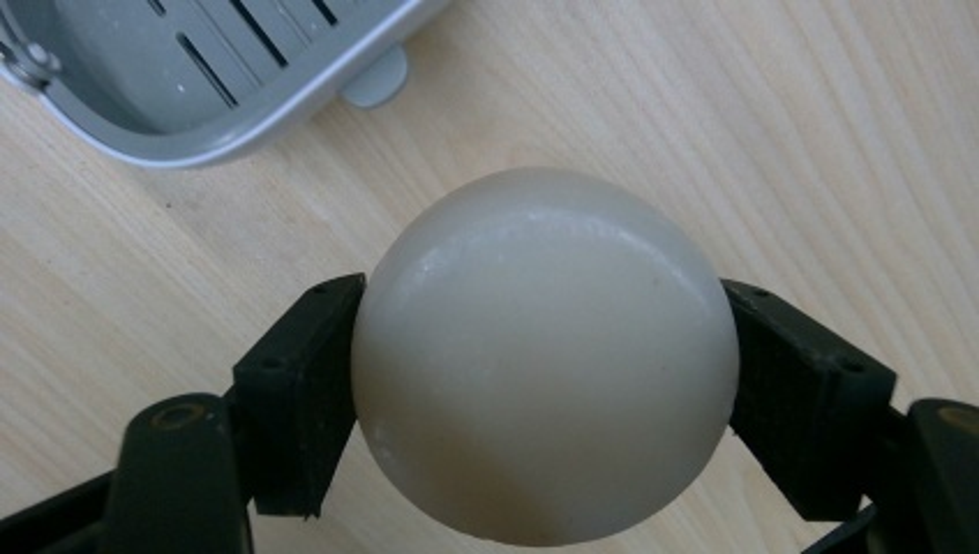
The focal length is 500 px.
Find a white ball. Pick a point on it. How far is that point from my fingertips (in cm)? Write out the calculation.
Where the fingertips would meet: at (528, 305), depth ≈ 11.2 cm
White ball: at (546, 340), depth ≈ 7.5 cm
Forward = object depth − fingertip depth = 7.5 − 11.2 = -3.7 cm
Right of the fingertips ≈ 0.0 cm
Down from the fingertips ≈ 0.3 cm
Distance = √(forward² + right² + down²) = √((-3.7)² + 0.0² + 0.3²) = 3.7 cm
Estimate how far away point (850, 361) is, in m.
0.068
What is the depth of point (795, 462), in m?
0.072
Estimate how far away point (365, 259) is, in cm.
17.9
